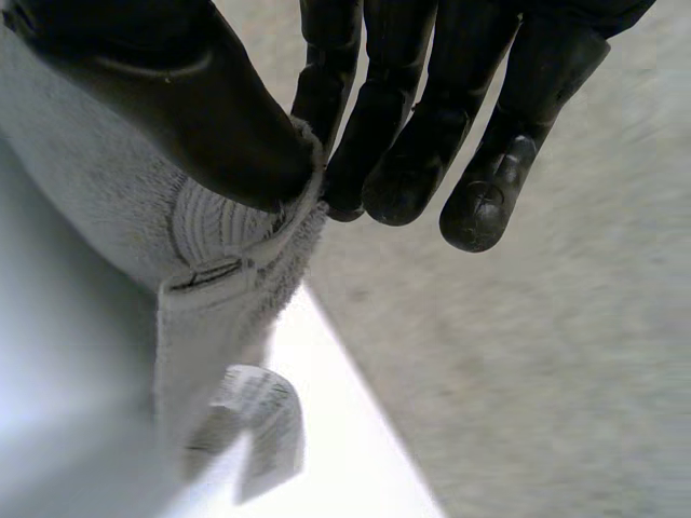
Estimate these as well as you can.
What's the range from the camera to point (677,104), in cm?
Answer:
53.7 cm
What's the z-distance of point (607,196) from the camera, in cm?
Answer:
56.5 cm
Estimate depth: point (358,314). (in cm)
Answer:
69.5 cm
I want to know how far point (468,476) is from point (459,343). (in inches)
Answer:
7.7 in
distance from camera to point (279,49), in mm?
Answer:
760 mm
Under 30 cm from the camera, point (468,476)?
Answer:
no
